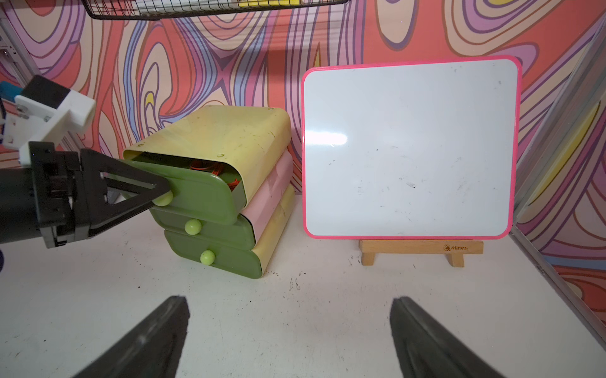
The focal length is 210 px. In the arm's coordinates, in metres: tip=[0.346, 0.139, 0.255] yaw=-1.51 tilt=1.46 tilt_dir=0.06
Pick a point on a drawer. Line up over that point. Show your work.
Drawer: at (229, 137)
Going straight down, the gripper lands: below the picture
Error right in the picture ≈ -0.093 m
Error up in the picture ≈ 0.240 m
Picture right, in the arm's axes = (cos(yaw), sin(yaw)) = (cos(-1.51), sin(-1.51)) = (0.061, -0.998)
Picture up, in the arm's axes = (-sin(yaw), cos(yaw)) = (0.998, 0.061)
Move = error right · picture right + error up · picture up = -0.093 · (0.061, -0.998) + 0.240 · (0.998, 0.061) = (0.234, 0.107) m
New position = tip + move = (0.346, 0.139) + (0.234, 0.107) = (0.580, 0.246) m
Length of the move = √(0.234² + 0.107²) = 0.257 m
Lined up before moving (within 0.02 m)? 0.257 ≥ 0.02, so no
